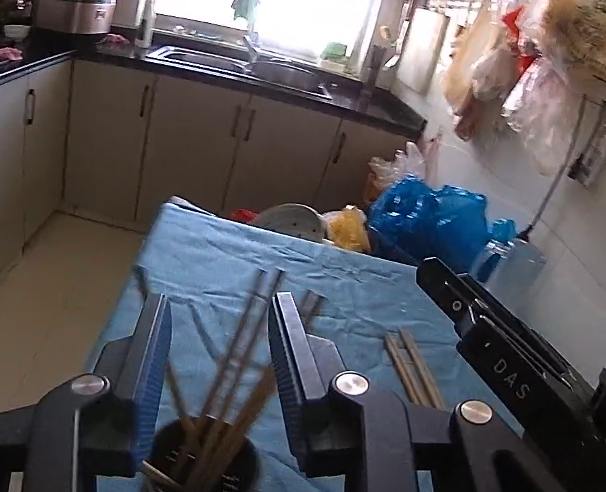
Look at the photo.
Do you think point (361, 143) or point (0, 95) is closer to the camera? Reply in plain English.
Of point (361, 143) and point (0, 95), the camera is closer to point (0, 95).
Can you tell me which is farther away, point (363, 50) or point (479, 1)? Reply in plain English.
In terms of distance to the camera, between point (363, 50) and point (479, 1) the larger belongs to point (363, 50).
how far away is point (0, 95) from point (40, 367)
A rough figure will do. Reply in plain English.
Taking depth into account, point (40, 367) and point (0, 95) are 83 cm apart.
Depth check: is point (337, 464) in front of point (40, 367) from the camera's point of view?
Yep
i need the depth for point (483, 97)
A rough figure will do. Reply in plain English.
From where the picture was taken, point (483, 97) is about 105 cm away.
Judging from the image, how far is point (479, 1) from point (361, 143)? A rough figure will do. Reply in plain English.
The estimated distance from point (361, 143) to point (479, 1) is 74 cm.
